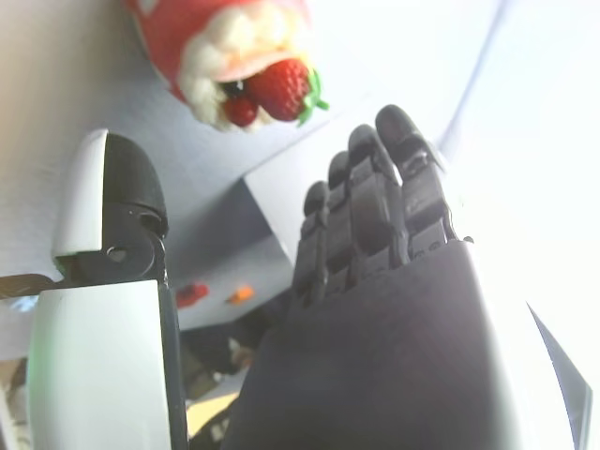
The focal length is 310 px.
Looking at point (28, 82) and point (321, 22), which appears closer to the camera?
point (28, 82)

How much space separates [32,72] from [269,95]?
9.6cm

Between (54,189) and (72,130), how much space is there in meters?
0.046

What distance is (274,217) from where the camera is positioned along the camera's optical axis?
0.246 meters

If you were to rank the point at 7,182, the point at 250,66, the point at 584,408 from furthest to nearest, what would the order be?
1. the point at 584,408
2. the point at 7,182
3. the point at 250,66

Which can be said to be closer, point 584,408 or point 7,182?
point 7,182

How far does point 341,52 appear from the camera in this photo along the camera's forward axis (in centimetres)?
20.1

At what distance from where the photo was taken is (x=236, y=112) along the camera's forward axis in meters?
0.122

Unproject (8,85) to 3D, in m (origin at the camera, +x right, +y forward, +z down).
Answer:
(-0.123, 0.117, -0.061)

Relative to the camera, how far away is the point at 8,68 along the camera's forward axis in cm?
11.2

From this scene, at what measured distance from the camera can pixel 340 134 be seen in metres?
0.250

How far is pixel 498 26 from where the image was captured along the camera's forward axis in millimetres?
267

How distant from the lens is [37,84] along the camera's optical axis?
12.2 centimetres

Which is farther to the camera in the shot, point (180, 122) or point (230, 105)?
point (180, 122)

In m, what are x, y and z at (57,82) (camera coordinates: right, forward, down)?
(-0.110, 0.126, -0.066)

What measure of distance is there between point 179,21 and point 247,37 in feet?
0.077

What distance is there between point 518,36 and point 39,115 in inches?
13.77

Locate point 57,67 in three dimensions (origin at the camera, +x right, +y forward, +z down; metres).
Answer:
(-0.106, 0.121, -0.069)

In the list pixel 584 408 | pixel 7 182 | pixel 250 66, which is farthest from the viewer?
pixel 584 408

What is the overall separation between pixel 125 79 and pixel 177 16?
5.8cm

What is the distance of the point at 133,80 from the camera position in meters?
0.143

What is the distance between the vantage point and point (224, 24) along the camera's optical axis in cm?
9.8

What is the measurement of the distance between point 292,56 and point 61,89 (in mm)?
102
